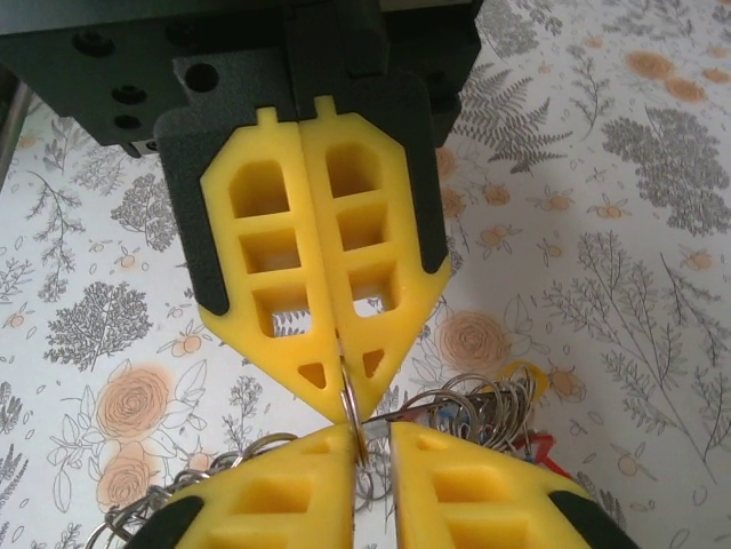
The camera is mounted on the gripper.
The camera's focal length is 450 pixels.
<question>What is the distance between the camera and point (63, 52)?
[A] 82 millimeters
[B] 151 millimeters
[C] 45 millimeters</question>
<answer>[A] 82 millimeters</answer>
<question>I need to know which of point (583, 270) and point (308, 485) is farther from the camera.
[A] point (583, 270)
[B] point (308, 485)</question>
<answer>[A] point (583, 270)</answer>
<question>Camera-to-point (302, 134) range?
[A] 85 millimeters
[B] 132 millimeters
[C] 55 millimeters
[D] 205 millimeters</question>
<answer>[A] 85 millimeters</answer>
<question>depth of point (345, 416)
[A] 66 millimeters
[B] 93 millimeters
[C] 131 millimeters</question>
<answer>[B] 93 millimeters</answer>
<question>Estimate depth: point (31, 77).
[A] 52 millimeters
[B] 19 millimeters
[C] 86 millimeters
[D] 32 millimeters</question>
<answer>[C] 86 millimeters</answer>
